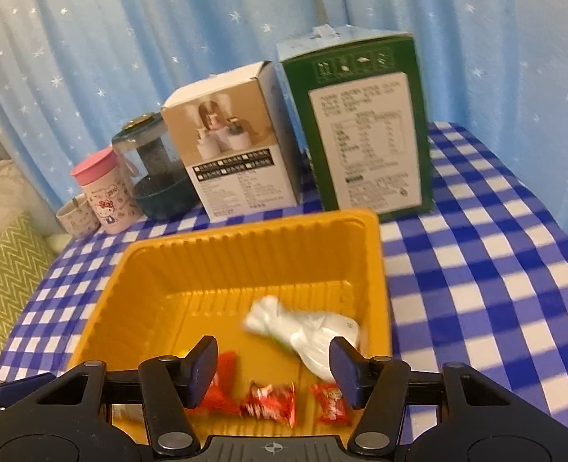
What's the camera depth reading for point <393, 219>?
~36.7 centimeters
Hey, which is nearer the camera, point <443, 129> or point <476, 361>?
point <476, 361>
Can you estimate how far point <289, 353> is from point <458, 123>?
~55.8 centimeters
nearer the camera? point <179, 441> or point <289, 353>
point <179, 441>
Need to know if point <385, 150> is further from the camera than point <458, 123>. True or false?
false
